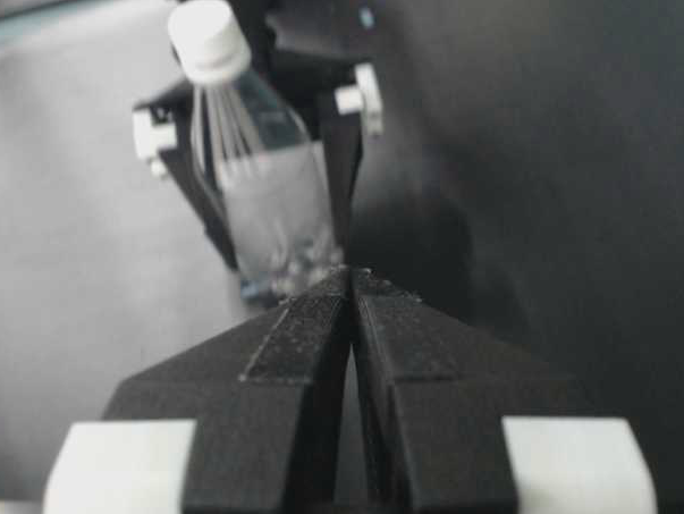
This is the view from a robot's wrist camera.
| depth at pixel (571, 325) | 44.1 centimetres. |
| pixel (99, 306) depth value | 52.0 centimetres. |
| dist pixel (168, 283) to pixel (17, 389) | 12.0 centimetres. |
